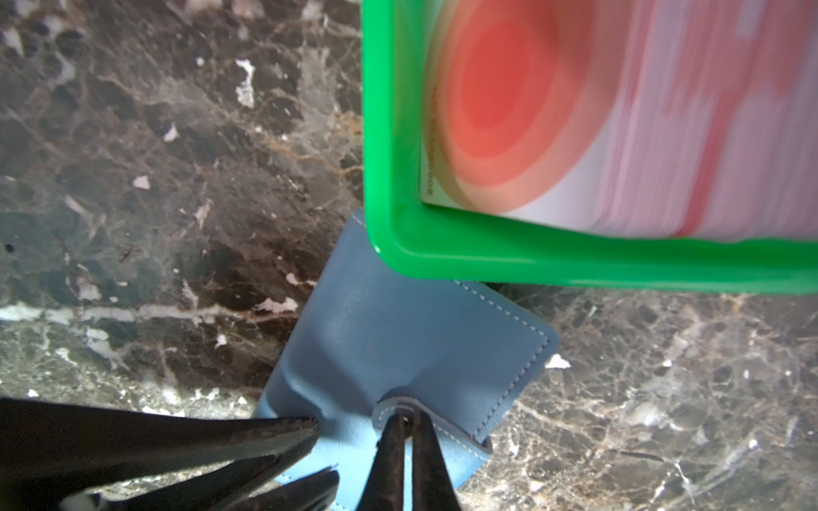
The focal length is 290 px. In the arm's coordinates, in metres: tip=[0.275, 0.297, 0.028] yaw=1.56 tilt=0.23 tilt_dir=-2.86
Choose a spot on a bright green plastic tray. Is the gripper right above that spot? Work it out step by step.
Bright green plastic tray: pixel (433, 242)
Spot straight below the gripper: (410, 385)
Gap right in the image ≈ 0.006 m
Gap up in the image ≈ 0.061 m
Image right, in the arm's axes = (cos(yaw), sin(yaw)) = (cos(1.56), sin(1.56)) = (0.011, 1.000)
Image up, in the arm's axes = (-sin(yaw), cos(yaw)) = (-1.000, 0.011)
Move = gap right * image right + gap up * image up = 0.006 * (0.011, 1.000) + 0.061 * (-1.000, 0.011) = (-0.061, 0.007) m
New position = tip + move = (0.275, 0.297) + (-0.061, 0.007) = (0.214, 0.304) m
Distance to move = sqrt((-0.061)^2 + 0.007^2) = 0.061 m
Lined up (within 0.02 m)? 0.061 >= 0.02, so no
